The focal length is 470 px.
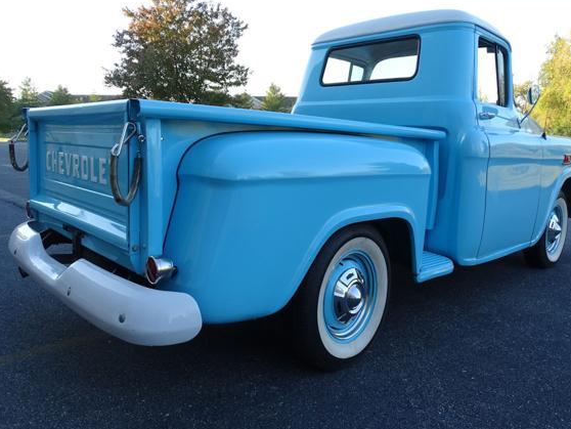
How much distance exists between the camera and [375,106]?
139 inches

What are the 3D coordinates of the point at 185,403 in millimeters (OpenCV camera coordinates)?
(-455, 863, 2156)

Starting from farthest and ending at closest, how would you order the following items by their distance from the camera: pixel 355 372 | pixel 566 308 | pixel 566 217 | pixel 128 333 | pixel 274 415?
1. pixel 566 217
2. pixel 566 308
3. pixel 355 372
4. pixel 274 415
5. pixel 128 333

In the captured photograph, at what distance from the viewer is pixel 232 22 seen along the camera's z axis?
96.1 ft

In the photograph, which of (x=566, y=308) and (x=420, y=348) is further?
(x=566, y=308)

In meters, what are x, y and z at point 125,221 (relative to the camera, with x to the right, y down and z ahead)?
(-0.68, 0.03, 2.01)

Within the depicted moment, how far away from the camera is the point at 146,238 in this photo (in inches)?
73.3

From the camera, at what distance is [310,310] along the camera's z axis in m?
2.24

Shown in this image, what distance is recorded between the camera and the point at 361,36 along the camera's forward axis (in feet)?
12.0

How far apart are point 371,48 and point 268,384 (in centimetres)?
270

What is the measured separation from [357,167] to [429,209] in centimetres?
102

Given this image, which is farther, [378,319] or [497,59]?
[497,59]

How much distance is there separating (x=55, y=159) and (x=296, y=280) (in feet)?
5.27

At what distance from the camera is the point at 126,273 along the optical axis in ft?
7.73

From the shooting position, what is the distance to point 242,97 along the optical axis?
30574mm

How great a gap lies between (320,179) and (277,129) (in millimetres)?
304

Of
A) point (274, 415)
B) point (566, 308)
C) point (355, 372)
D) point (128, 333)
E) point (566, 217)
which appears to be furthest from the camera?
point (566, 217)

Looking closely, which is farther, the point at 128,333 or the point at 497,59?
the point at 497,59

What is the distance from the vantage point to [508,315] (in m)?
3.33

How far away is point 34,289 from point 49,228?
927mm

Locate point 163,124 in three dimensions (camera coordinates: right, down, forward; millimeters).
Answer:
(-479, -354, 1836)

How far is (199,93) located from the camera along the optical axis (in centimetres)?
2888

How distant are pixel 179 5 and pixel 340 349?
29931 millimetres
